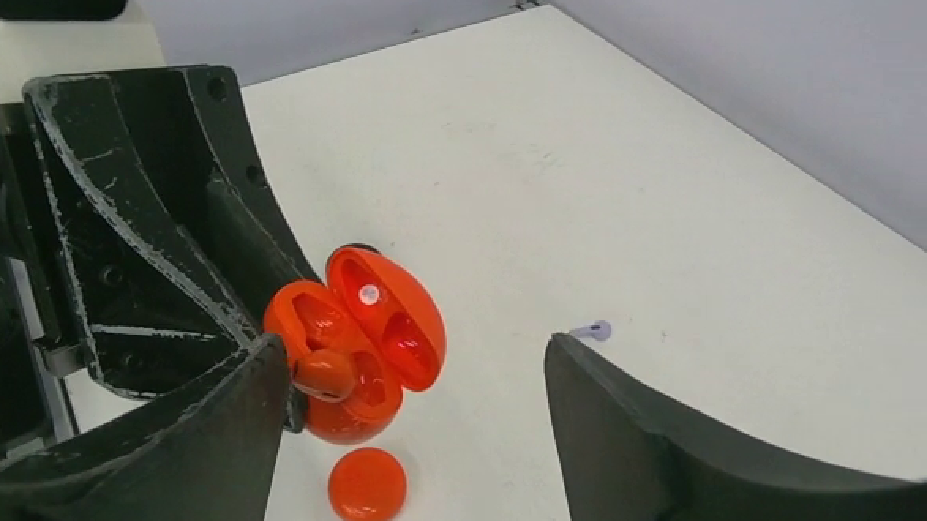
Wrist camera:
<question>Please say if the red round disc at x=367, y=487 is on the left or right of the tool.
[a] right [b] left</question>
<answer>b</answer>
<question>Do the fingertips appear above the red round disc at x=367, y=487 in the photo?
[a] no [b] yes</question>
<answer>b</answer>
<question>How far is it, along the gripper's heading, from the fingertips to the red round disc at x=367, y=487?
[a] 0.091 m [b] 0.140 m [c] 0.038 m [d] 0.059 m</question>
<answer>d</answer>
